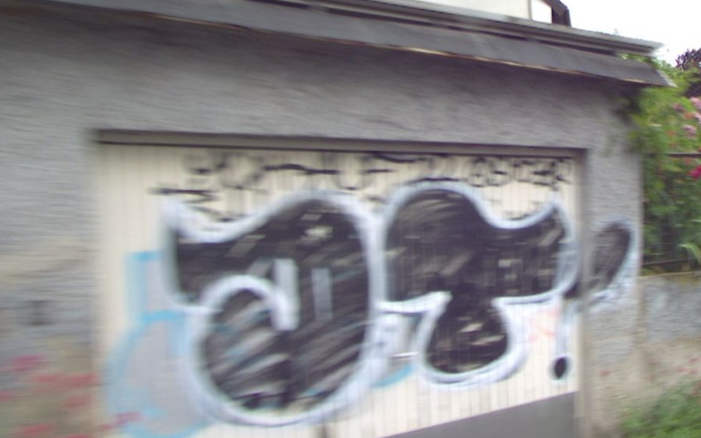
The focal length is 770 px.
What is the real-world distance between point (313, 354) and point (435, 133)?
1.46 m

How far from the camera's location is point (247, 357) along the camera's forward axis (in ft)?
13.4

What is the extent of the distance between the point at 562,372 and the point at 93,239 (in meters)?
3.34

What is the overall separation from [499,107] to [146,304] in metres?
2.49

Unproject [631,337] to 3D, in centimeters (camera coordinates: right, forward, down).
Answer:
(217, 566, 88)

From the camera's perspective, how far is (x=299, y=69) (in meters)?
4.15

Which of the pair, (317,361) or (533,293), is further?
(533,293)

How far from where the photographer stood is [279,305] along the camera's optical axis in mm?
4178

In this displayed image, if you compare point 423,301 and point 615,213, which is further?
point 615,213

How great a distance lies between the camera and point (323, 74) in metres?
4.23

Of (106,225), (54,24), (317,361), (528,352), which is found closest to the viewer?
(54,24)

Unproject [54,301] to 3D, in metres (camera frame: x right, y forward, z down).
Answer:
(-1.29, 3.53, 0.35)

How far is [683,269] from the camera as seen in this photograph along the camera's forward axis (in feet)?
19.7

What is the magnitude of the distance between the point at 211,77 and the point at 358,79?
0.86 metres

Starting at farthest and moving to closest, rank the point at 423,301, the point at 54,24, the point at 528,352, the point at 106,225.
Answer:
the point at 528,352
the point at 423,301
the point at 106,225
the point at 54,24

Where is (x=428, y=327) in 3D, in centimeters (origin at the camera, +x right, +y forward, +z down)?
(49, 473, 65)

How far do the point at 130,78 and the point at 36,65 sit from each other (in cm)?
39

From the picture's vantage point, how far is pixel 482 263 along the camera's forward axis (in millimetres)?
5007

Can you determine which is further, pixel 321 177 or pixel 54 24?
pixel 321 177

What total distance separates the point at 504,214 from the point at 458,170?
19.4 inches

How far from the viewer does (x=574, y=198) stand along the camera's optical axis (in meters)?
5.53

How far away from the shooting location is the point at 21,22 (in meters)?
3.46

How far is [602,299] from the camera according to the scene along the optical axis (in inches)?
215
